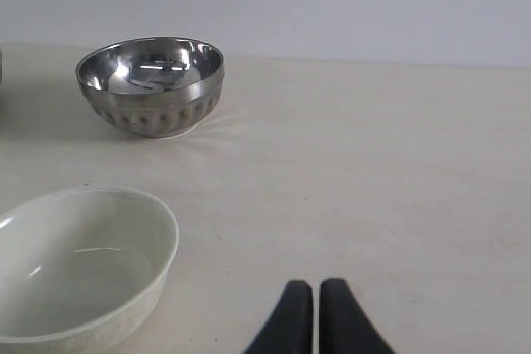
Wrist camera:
With the gripper at the image centre, which of its sides is less likely to bump the white bowl seen at (85, 254), right or left? Right.
If I flick the white bowl seen at (85, 254) sideways toward whichever left-or-right border of the image is closest, does it go left or right? Left.
